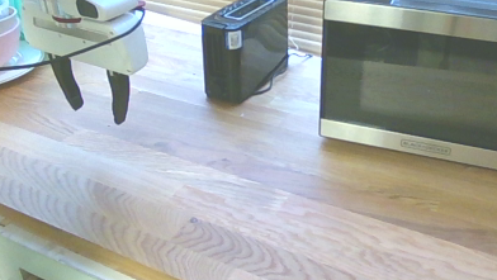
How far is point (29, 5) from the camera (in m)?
0.687
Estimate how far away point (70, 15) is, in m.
0.631
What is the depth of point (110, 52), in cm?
65.7
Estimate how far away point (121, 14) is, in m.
0.630
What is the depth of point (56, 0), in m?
0.623
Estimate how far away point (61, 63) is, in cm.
72.6
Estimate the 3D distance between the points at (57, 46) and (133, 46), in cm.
13.3
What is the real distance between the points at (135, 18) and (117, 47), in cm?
4.4
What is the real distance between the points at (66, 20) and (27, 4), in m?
0.086
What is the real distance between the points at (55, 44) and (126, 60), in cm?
13.2
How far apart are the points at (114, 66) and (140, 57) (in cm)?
3.7
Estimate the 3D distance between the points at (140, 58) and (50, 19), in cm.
14.3
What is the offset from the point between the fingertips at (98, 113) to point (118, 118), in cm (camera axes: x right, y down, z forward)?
4.1, 0.7, -2.9
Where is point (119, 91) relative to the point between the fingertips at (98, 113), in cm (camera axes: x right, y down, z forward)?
5.1, -3.1, -5.2
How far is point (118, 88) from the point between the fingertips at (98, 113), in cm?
8.6
